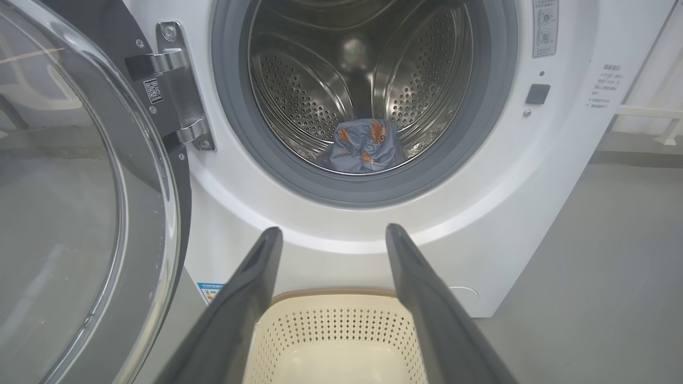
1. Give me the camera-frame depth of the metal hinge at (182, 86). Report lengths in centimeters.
26.1 cm
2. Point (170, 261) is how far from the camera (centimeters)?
18.0 cm
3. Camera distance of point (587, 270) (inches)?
24.5 in
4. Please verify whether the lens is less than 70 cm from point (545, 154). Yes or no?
Yes
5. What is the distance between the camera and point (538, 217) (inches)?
14.0 in
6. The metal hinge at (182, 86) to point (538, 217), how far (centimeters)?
47.2 cm
